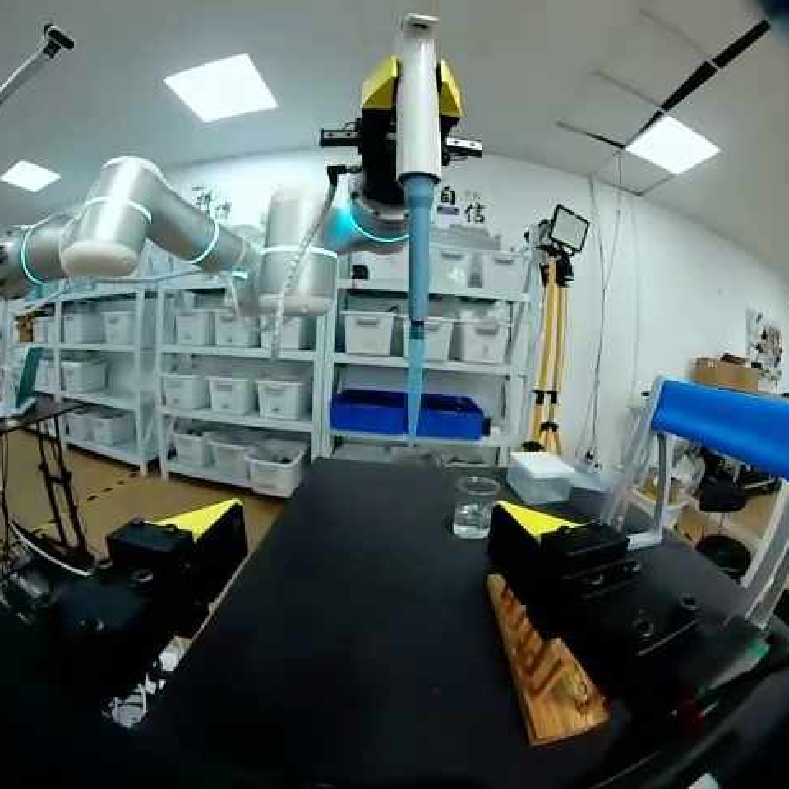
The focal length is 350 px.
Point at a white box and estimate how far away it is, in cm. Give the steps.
Location: (369, 329)
Opposite edges: (346, 332), (392, 332)
Apparent span = 392 - 346 = 46 px
Physical span ≈ 24.8 cm
Depth = focal length × physical span / apparent span = 350 × 24.8 / 46 = 188.7 cm
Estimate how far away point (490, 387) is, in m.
2.381
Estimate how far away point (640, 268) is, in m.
2.191
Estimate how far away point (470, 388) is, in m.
2.403
